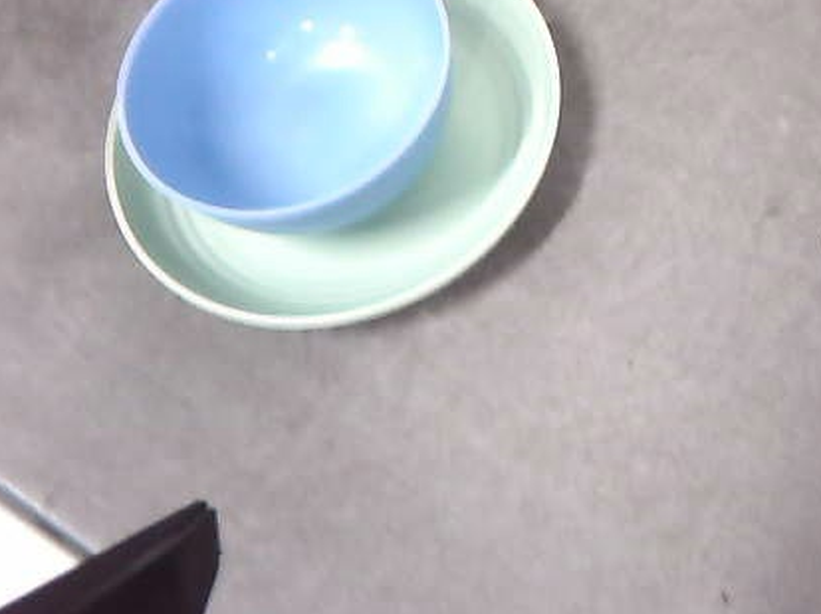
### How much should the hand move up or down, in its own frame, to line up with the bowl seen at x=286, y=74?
2.7cm up.

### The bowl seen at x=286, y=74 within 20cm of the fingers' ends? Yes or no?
No.

